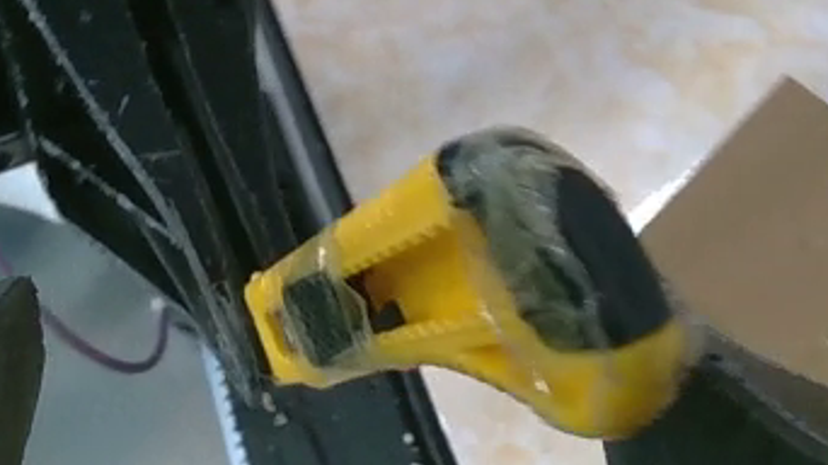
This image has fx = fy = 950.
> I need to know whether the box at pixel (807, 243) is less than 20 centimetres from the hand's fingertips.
No.
